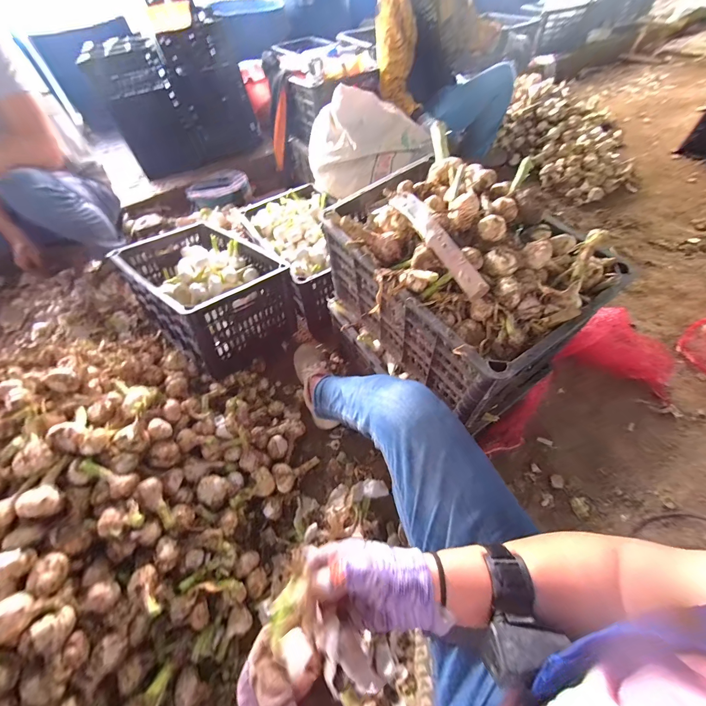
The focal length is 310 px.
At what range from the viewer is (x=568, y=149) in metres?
1.294

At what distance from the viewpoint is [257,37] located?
201.4 cm

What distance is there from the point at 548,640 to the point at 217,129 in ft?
6.236

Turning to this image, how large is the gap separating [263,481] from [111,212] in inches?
42.53

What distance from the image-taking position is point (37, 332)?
1036 millimetres

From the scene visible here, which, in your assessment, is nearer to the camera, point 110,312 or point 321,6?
point 110,312

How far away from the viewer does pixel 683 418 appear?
75.8 cm

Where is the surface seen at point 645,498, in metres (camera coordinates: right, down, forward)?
(0.627, 0.312, 0.667)

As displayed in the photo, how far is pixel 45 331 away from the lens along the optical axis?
3.384 feet

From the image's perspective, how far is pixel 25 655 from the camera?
44.4 cm

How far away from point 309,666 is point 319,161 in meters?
1.085

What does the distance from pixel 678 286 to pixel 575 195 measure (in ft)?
1.714

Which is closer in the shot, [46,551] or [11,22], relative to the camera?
[46,551]

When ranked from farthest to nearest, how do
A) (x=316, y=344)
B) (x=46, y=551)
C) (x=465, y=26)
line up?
(x=465, y=26) > (x=316, y=344) > (x=46, y=551)

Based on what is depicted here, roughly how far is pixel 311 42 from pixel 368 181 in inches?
76.31

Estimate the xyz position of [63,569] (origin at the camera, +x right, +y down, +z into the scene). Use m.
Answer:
(-0.472, 0.352, 0.507)

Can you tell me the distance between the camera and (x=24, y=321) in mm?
1129

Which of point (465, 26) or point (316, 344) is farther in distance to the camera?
point (465, 26)

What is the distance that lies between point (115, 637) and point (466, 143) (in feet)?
5.989

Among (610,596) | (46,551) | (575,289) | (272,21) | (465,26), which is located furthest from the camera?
(272,21)

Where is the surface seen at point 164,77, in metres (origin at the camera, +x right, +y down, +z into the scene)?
(-0.770, -1.128, 1.272)

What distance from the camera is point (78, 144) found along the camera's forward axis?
1021 mm

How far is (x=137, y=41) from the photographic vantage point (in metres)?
1.225
